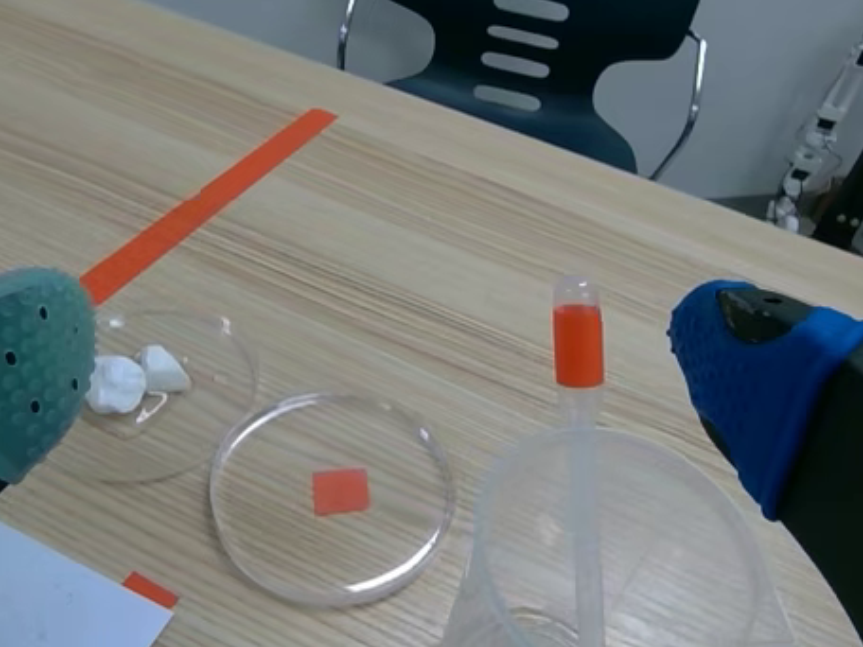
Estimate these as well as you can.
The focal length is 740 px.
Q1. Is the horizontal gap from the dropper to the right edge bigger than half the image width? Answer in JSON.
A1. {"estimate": "no"}

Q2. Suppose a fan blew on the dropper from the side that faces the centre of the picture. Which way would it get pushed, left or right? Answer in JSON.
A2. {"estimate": "right"}

